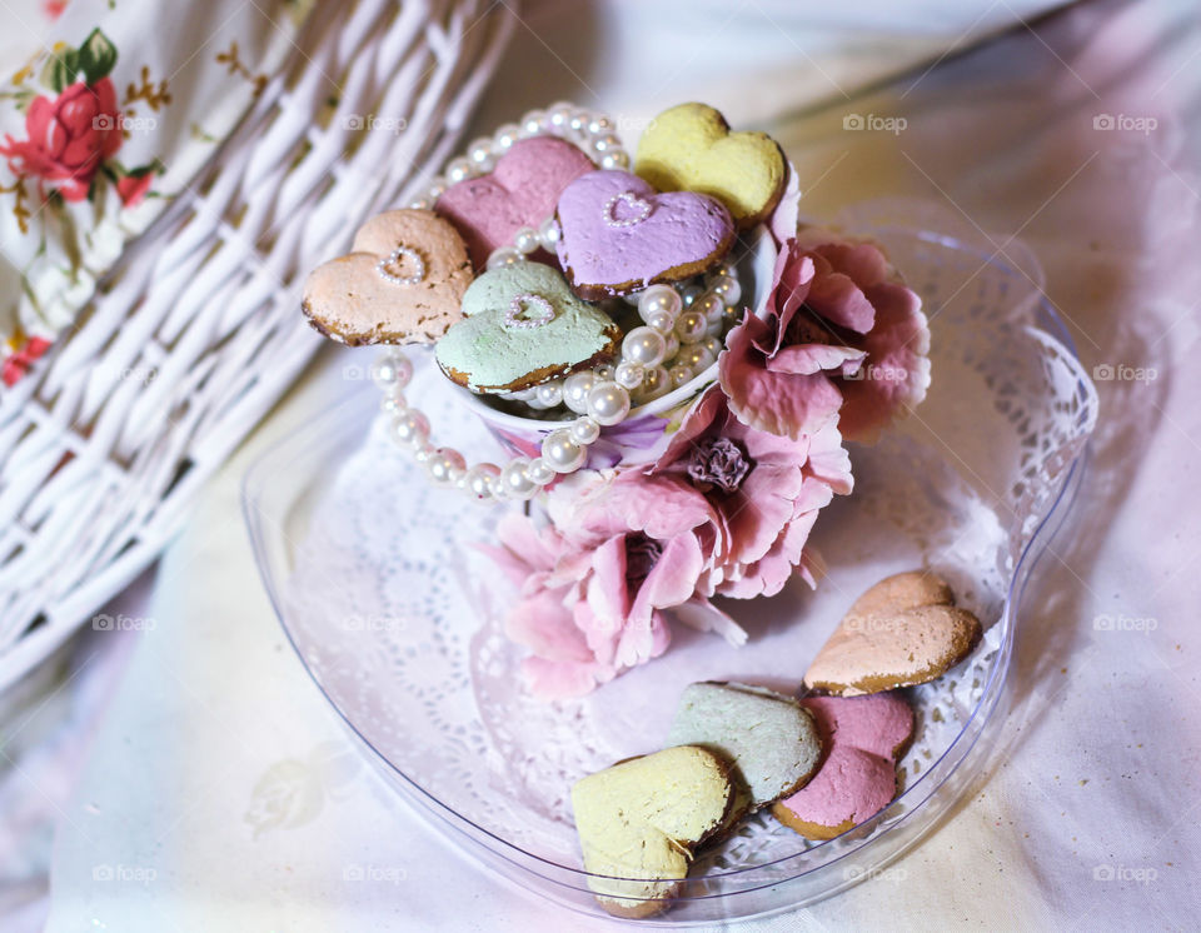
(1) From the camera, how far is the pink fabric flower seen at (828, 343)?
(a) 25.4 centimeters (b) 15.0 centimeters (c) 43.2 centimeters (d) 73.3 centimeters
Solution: (c) 43.2 centimeters
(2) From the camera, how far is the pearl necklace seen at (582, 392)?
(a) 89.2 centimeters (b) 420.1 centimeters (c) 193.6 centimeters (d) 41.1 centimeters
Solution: (d) 41.1 centimeters
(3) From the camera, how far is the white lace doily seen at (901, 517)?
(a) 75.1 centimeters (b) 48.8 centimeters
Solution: (b) 48.8 centimeters
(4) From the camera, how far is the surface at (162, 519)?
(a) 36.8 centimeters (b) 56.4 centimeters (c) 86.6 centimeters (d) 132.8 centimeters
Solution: (b) 56.4 centimeters
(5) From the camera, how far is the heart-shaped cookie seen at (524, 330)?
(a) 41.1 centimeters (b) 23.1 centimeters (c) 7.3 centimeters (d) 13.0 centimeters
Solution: (a) 41.1 centimeters
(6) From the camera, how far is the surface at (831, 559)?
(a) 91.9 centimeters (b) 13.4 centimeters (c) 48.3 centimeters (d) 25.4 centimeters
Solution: (c) 48.3 centimeters
